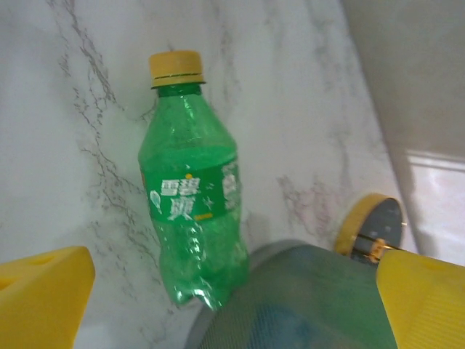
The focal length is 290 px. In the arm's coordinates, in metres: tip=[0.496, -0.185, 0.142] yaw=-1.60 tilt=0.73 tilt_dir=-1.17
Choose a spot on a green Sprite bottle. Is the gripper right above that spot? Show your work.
Green Sprite bottle: at (190, 203)
Where the gripper would land: (118, 184)
Error right in the image ≈ 0.021 m
Error up in the image ≈ -0.001 m
Image right, in the arm's axes = (cos(yaw), sin(yaw)) = (cos(-1.60), sin(-1.60)) = (-0.029, -1.000)
Image up, in the arm's axes = (-sin(yaw), cos(yaw)) = (1.000, -0.029)
Move = error right × image right + error up × image up = 0.021 × (-0.029, -1.000) + (-0.001) × (1.000, -0.029) = (-0.002, -0.021) m
New position = tip + move = (0.496, -0.185) + (-0.002, -0.021) = (0.494, -0.206) m
Distance to move = √((-0.002)² + (-0.021)²) = 0.021 m
Lined up (within 0.02 m)? 0.021 ≥ 0.02, so no
